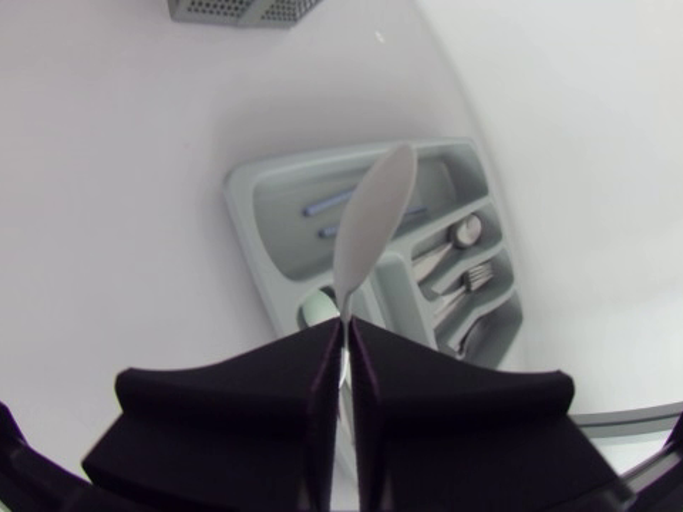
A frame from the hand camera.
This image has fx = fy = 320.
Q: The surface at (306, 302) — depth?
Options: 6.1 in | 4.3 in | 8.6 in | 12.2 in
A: 8.6 in
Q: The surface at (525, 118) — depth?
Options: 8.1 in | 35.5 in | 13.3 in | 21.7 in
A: 21.7 in
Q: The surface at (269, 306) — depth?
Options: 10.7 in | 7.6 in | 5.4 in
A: 7.6 in
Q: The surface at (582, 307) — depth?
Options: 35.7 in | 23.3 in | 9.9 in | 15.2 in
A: 23.3 in
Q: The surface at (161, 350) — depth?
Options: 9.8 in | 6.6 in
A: 6.6 in
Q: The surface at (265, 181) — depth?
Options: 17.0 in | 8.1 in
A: 8.1 in
